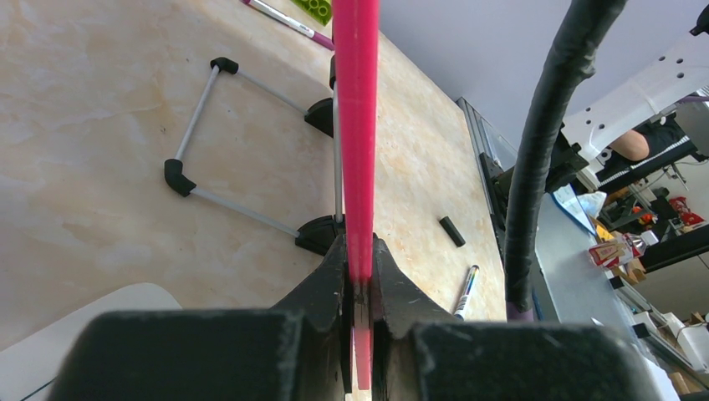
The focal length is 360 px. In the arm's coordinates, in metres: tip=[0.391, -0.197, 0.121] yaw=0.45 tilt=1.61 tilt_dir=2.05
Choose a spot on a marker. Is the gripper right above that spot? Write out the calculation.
Marker: at (318, 38)
Spot straight below the gripper: (249, 332)
Error right in the picture ≈ 0.006 m
Error up in the picture ≈ 0.407 m
Picture right, in the arm's axes = (cos(yaw), sin(yaw)) = (cos(0.45), sin(0.45)) = (0.900, 0.435)
Picture up, in the arm's axes = (-sin(yaw), cos(yaw)) = (-0.435, 0.900)
Move = error right × picture right + error up × picture up = 0.006 × (0.900, 0.435) + 0.407 × (-0.435, 0.900) = (-0.172, 0.369) m
New position = tip + move = (0.391, -0.197) + (-0.172, 0.369) = (0.219, 0.172) m
Distance to move = √((-0.172)² + 0.369²) = 0.407 m
Lined up (within 0.02 m)? 0.407 ≥ 0.02, so no
